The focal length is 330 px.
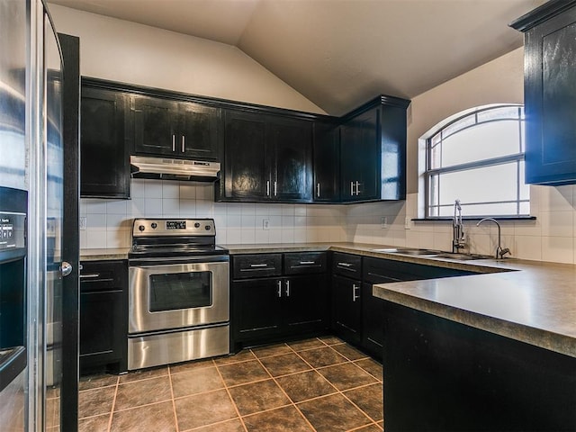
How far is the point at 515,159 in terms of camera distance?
2434mm

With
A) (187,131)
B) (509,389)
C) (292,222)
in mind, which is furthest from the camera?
(292,222)

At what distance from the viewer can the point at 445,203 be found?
3010mm

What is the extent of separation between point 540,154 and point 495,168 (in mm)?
846

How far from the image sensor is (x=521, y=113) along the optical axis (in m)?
2.40

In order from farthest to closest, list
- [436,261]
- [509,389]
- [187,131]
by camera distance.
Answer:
[187,131]
[436,261]
[509,389]

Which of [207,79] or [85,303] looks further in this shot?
[207,79]

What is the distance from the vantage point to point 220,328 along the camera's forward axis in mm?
2836

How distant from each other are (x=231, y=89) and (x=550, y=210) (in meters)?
3.02

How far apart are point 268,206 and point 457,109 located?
2.06 m

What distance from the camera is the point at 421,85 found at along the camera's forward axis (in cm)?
298

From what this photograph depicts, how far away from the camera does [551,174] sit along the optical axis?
5.71 ft

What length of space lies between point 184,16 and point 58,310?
285 cm

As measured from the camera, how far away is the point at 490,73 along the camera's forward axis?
97.3 inches

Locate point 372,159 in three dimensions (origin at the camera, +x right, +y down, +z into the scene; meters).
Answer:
(0.82, -0.55, 3.18)

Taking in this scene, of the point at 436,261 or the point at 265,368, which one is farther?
the point at 265,368

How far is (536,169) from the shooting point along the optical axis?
182cm

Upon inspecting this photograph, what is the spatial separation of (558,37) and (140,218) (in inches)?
129

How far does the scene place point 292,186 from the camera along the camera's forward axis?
11.4 feet

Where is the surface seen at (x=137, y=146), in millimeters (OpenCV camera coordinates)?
(-1317, -610, 2863)

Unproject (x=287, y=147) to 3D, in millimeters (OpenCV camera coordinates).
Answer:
(-5, -727, 3459)

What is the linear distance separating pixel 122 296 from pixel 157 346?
0.49 meters

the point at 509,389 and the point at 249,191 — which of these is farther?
the point at 249,191
